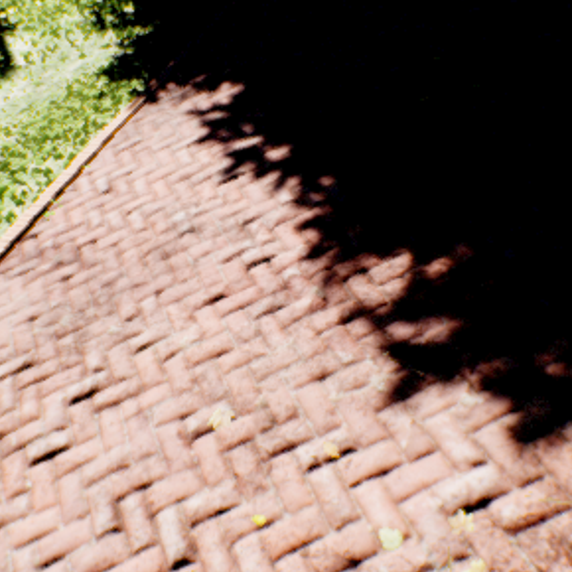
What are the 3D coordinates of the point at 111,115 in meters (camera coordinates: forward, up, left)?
(7.12, 2.04, 2.08)

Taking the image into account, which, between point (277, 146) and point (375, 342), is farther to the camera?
point (277, 146)

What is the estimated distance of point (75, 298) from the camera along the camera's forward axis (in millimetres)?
4993

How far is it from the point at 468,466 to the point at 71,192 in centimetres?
456

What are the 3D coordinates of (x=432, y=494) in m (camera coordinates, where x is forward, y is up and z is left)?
(3.24, -0.97, -0.69)

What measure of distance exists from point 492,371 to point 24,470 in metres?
2.87

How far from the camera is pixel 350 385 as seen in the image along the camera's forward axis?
3766 millimetres

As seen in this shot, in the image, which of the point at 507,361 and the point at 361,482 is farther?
the point at 507,361

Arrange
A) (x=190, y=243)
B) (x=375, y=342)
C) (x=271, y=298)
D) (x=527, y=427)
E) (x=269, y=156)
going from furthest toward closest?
(x=269, y=156), (x=190, y=243), (x=271, y=298), (x=375, y=342), (x=527, y=427)

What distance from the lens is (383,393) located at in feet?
12.0

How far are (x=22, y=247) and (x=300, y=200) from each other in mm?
2691

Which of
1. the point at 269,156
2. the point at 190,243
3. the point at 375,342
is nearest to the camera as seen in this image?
the point at 375,342

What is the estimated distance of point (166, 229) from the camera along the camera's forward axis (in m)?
5.27

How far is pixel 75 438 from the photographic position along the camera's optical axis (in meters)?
4.05

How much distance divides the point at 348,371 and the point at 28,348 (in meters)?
2.50

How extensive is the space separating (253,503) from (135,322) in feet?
5.67

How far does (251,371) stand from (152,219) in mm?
2025

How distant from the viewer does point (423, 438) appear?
3436 millimetres

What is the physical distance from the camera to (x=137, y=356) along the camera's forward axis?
439cm

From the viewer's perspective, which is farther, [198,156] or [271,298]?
[198,156]

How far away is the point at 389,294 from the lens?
4.13m

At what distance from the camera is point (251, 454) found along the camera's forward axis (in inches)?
143

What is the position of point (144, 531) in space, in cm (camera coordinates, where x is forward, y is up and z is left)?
(352, -129, 77)
